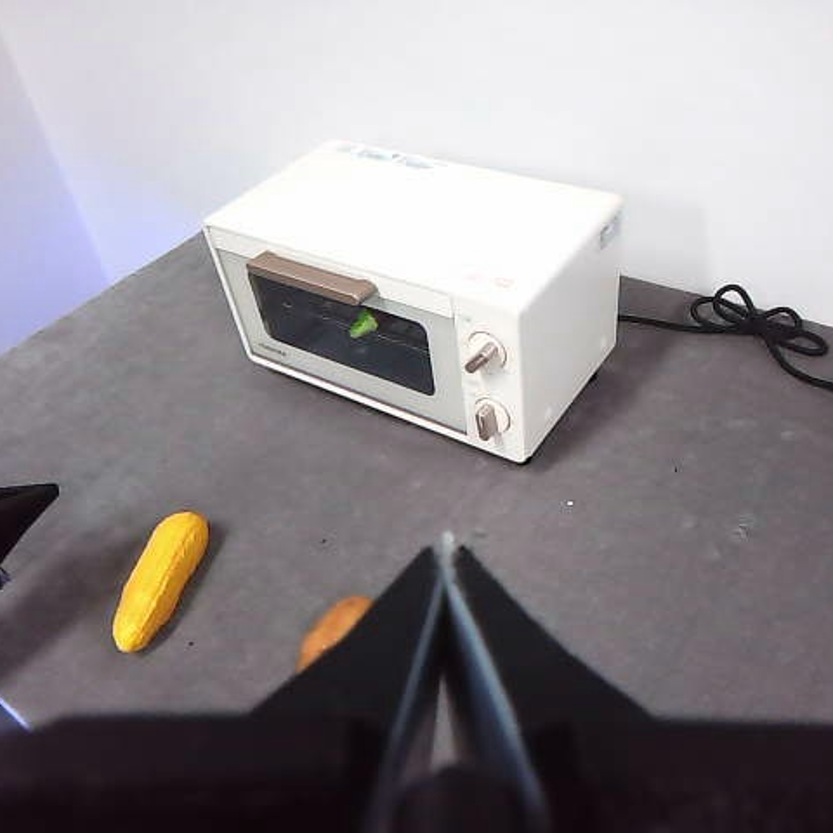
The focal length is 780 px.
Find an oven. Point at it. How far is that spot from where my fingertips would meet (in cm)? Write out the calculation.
Where the fingertips would meet: at (447, 565), depth: about 13.4 cm
Oven: at (401, 287), depth: about 66.9 cm
Forward = object depth - fingertip depth = 66.9 - 13.4 = 53.5 cm
Right of the fingertips: about -3.9 cm
Down from the fingertips: about -13.5 cm
Total distance = sqrt(forward^2 + right^2 + down^2) = sqrt(53.5^2 + (-3.9)^2 + (-13.5)^2) = 55.3 cm
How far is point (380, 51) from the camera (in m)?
0.960
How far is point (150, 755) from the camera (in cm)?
5.4
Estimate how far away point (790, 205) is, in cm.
81.5
